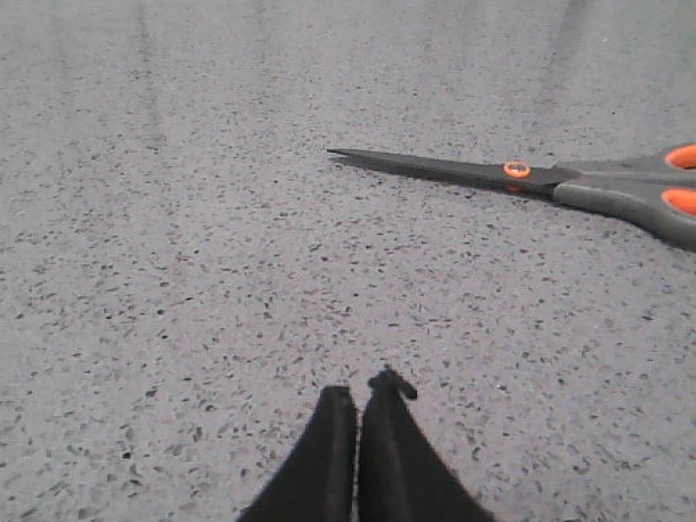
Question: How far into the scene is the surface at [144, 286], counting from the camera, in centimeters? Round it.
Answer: 21 cm.

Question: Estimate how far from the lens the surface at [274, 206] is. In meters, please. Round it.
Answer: 0.25 m.

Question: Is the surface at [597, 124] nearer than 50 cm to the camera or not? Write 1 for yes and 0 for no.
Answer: 1

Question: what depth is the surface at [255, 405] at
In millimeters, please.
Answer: 173 mm.

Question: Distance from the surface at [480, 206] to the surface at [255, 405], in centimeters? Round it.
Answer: 13 cm.

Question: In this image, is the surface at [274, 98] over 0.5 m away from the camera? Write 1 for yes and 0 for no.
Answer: 0

